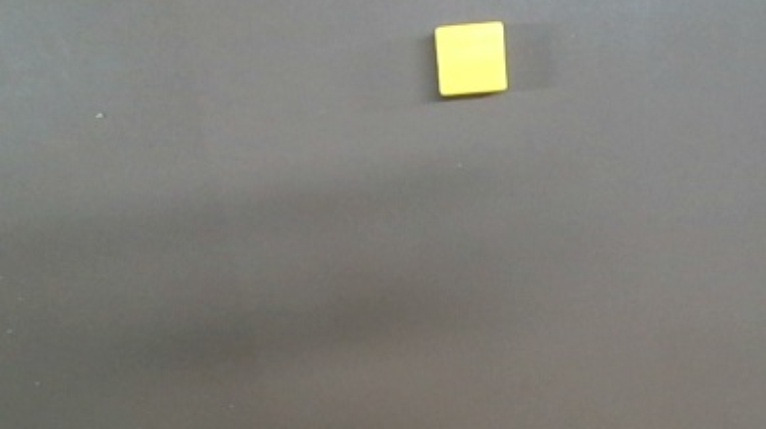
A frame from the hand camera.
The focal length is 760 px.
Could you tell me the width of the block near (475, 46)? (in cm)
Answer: Something like 5.1 cm.
